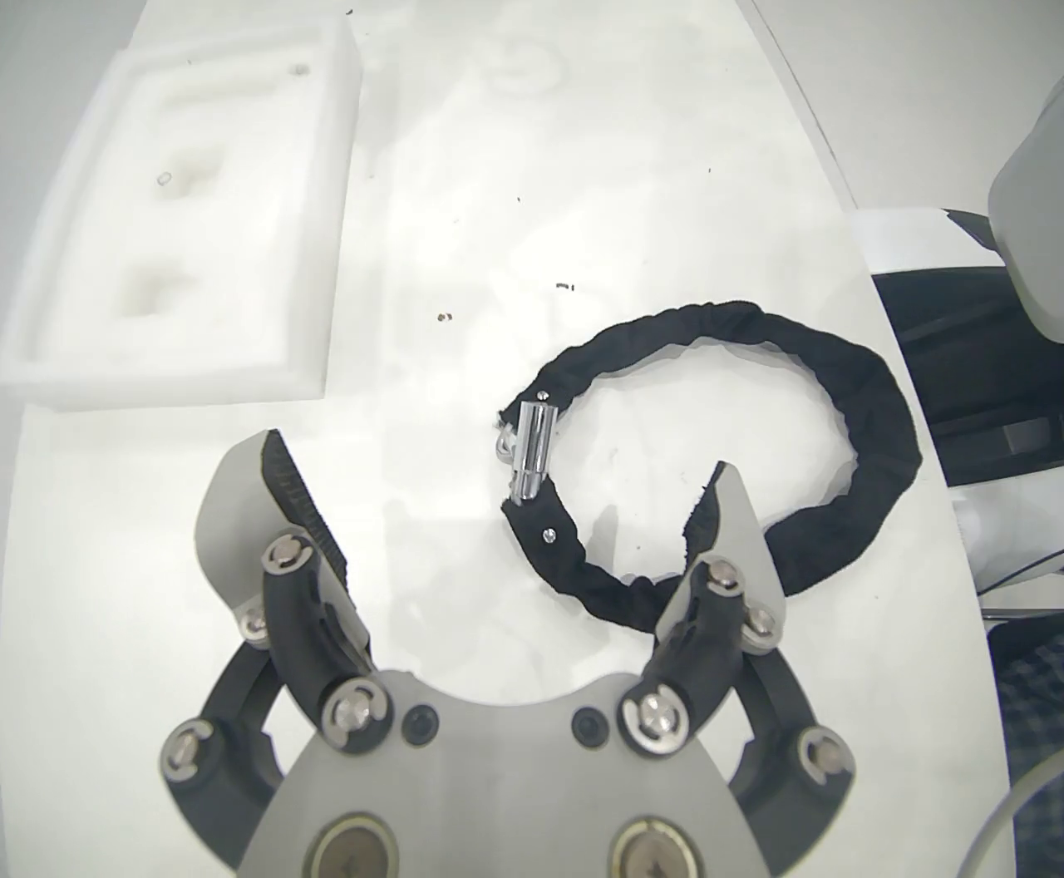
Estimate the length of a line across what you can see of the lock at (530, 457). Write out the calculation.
Real span ≈ 5.0 cm
Edge pixels: (524, 501), (540, 401)
Apparent span = √((540 − 524)² + (501 − 401)²) = 101 px
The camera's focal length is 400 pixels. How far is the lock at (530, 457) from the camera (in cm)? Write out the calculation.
Depth = focal length × real span / apparent span = 400 × 5.0 / 101 = 19.8 cm
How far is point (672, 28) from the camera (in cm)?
31.7
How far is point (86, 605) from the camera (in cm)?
21.1
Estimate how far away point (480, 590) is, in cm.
21.1
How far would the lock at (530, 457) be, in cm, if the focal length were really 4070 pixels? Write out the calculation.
Depth = focal length × real span / apparent span = 4070 × 5.0 / 101 = 201.5 cm
